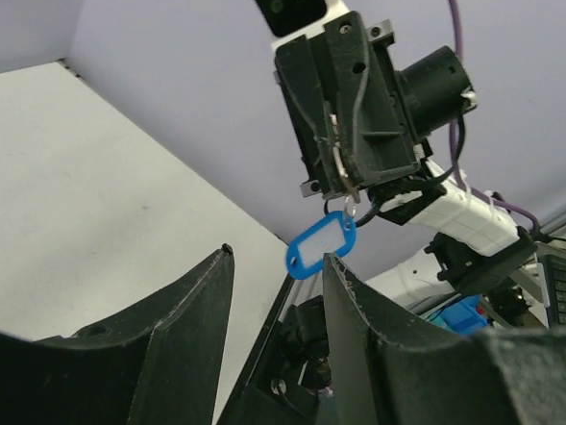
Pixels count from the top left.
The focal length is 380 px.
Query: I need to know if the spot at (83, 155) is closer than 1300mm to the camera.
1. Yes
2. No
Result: 1
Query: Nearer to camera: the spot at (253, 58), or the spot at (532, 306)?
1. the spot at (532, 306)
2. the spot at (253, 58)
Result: 2
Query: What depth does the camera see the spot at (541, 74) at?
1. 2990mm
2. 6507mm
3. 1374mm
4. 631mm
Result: 4
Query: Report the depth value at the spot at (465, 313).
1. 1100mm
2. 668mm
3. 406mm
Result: 1
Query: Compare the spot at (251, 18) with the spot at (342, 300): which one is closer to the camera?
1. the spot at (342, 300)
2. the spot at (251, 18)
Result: 1
